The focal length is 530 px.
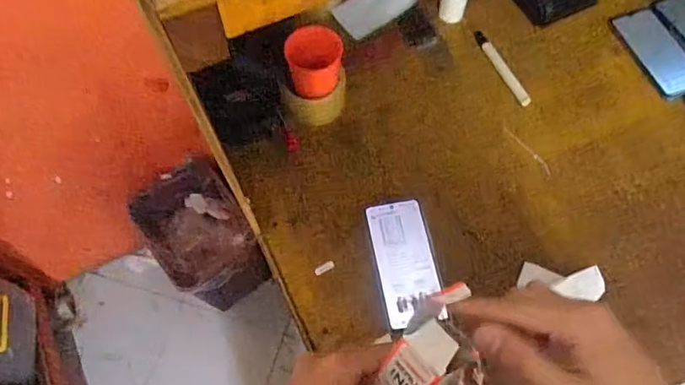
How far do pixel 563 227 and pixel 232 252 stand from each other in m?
0.871

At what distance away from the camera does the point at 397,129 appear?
777 millimetres

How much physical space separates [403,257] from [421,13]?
0.406m

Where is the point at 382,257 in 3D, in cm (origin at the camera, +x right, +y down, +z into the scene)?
(5.1, 8.2, 67.4)

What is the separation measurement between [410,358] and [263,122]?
44.7 cm

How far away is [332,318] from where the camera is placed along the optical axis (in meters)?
0.651

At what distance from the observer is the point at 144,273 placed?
1.508 metres

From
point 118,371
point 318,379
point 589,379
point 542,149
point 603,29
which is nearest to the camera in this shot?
point 589,379

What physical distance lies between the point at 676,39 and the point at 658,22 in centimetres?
3.8

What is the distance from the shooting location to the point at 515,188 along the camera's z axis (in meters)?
0.719

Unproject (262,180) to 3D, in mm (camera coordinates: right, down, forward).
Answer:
(-107, -16, 715)

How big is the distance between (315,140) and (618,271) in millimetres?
428

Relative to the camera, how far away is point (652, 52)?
31.66 inches

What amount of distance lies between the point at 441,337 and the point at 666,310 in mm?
432

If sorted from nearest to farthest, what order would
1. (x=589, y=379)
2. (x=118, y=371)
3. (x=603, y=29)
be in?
(x=589, y=379) < (x=603, y=29) < (x=118, y=371)

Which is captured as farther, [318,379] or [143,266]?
[143,266]

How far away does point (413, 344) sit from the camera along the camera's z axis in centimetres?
36.8

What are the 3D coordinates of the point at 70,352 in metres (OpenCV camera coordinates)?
(-0.720, 0.423, 1.411)

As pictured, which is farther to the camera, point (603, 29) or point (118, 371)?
point (118, 371)

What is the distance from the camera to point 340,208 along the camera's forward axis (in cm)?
71.5

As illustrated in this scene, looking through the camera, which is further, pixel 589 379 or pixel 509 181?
pixel 509 181

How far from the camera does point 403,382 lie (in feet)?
1.240

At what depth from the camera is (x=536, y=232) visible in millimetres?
693
